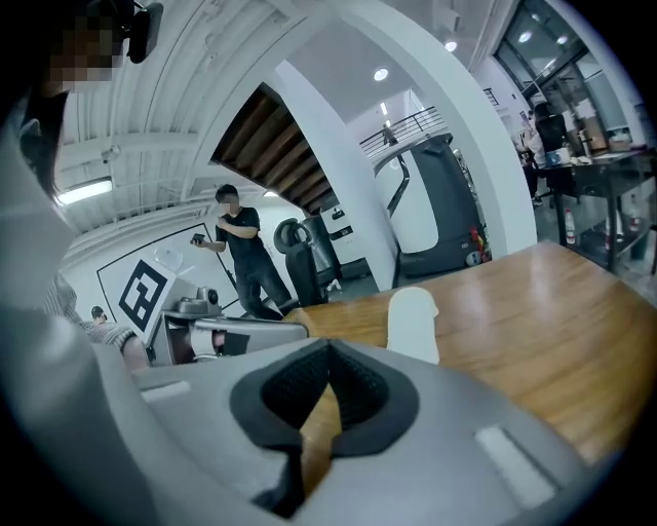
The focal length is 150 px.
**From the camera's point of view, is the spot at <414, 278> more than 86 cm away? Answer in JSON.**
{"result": true}

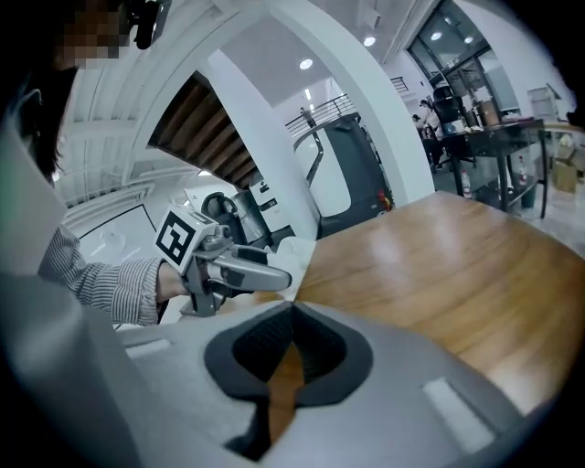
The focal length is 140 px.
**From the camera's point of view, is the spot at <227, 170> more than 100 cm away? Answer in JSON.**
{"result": true}

